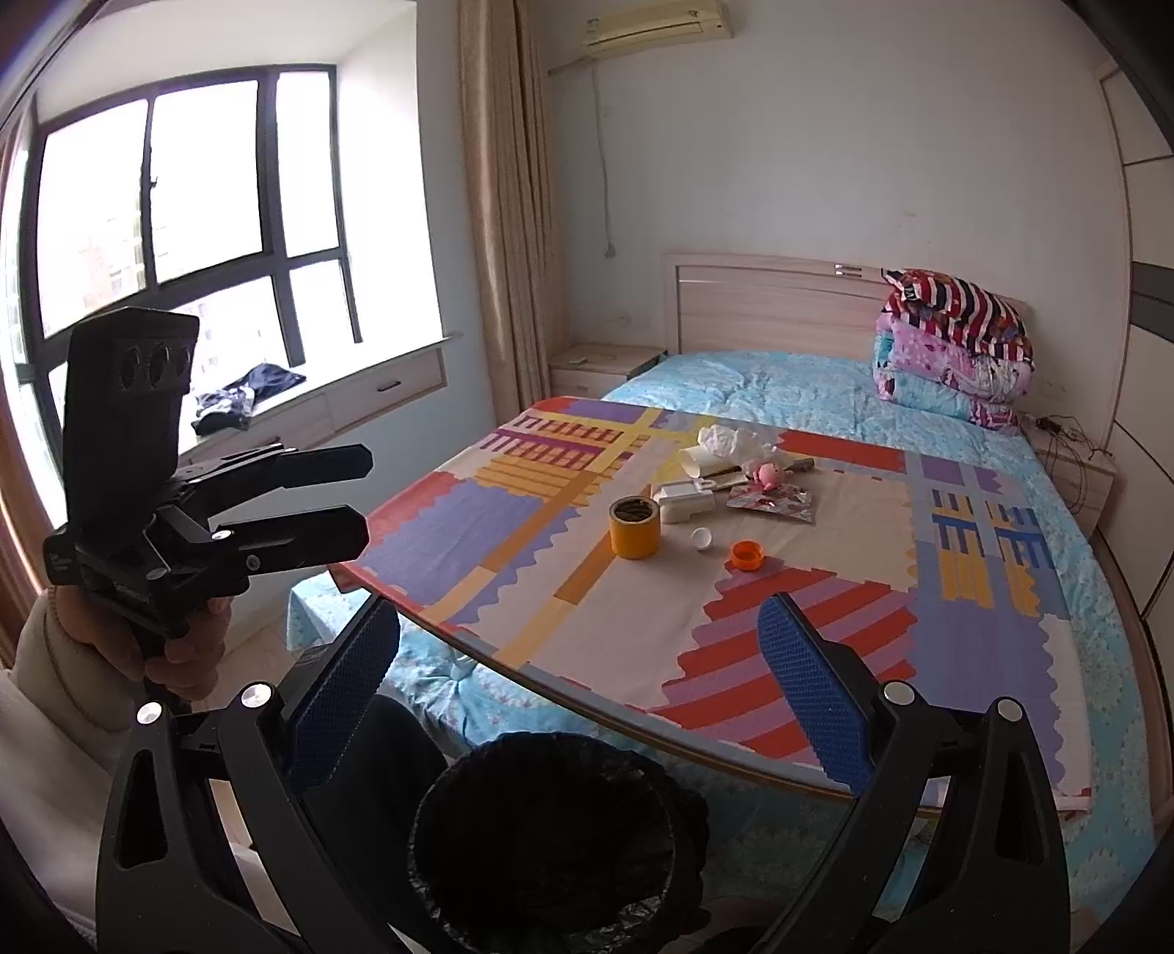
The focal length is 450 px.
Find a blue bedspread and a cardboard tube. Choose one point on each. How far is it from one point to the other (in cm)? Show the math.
Blue bedspread: pixel (768, 836), depth: about 35.0 cm
Cardboard tube: pixel (633, 518), depth: about 42.5 cm
Gap across the image: about 38.9 cm
Depth gap = 42.5 - 35.0 = 7.5 cm
Straight-line distance = sqrt(gap across the image^2 + depth gap^2) = sqrt(38.9^2 + 7.5^2) = 39.6 cm
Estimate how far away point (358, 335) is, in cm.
210.8
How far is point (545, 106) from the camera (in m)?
1.730
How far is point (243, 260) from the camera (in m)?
1.446
